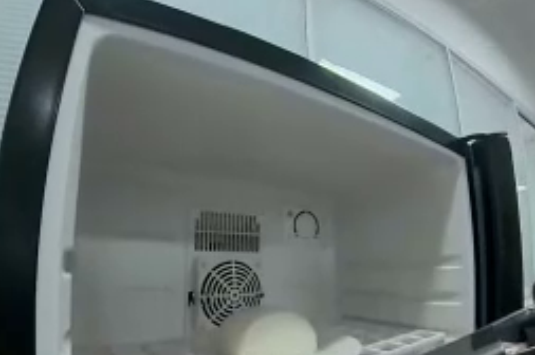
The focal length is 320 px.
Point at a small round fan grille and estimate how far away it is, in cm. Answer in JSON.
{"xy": [231, 288], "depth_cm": 35.9}
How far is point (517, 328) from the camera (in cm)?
14.0
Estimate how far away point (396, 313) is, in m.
0.359
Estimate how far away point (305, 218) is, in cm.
43.7
